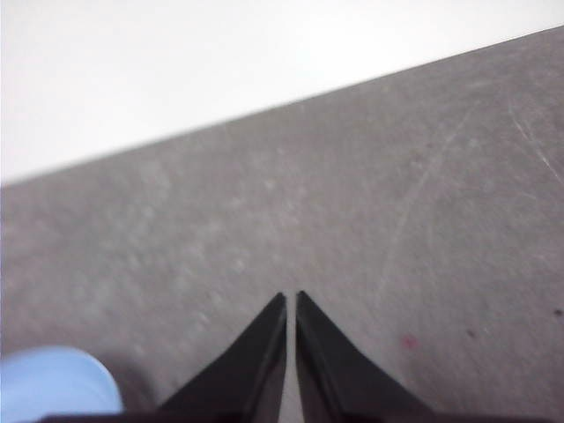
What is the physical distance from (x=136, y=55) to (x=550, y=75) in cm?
60.3

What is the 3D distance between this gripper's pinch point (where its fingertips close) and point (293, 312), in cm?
18.3

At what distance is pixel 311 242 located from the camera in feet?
1.193

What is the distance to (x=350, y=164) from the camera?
1.520ft

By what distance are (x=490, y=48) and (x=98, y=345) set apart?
67.2cm

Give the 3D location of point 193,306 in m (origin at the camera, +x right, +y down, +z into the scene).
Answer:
(-0.081, 0.081, 0.336)

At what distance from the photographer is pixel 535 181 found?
34.4 centimetres

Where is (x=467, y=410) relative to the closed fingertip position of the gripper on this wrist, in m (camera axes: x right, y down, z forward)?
(0.093, 0.076, 0.088)

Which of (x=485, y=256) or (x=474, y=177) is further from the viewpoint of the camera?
(x=474, y=177)

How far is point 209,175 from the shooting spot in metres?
0.548

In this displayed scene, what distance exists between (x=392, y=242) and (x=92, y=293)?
11.46 inches

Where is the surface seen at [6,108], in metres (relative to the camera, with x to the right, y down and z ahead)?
(-0.505, -0.182, 0.711)

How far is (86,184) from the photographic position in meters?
0.649

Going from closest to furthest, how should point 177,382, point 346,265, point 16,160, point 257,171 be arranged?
point 177,382
point 346,265
point 257,171
point 16,160

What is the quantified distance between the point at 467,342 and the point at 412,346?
3.2 cm

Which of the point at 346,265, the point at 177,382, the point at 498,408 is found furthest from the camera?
the point at 346,265

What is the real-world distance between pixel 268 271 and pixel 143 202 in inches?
10.49

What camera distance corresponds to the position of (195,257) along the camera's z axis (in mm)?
394

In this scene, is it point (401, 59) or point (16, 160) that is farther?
point (16, 160)

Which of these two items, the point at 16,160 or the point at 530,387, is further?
the point at 16,160

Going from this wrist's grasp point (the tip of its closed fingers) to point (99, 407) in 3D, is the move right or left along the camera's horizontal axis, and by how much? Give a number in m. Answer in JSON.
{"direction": "left", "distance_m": 0.127}

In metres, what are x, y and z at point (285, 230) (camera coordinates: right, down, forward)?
(-0.004, 0.020, 0.391)

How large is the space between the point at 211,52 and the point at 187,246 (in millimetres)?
377

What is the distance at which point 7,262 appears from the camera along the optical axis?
19.57 inches

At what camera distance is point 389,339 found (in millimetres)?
258

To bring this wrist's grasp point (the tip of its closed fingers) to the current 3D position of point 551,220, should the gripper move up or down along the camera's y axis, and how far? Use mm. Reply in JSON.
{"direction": "up", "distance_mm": 22}

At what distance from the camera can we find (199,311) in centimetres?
32.9
